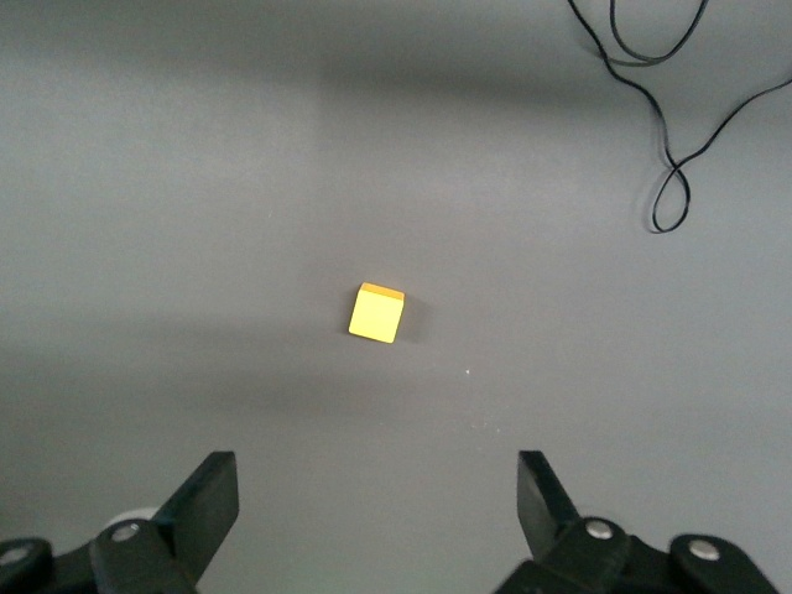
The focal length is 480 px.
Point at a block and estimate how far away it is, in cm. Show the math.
Location: (380, 303)
Opposite edges: (370, 338), (384, 287)
Apparent size = √((384 − 370)² + (338 − 287)²) = 53 px
Actual size ≈ 5.9 cm
Distance = focal length × actual size ÷ apparent size = 480 × 5.9 ÷ 53 = 53.4 cm
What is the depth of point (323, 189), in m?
0.55
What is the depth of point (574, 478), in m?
0.61
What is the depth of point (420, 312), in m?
0.57
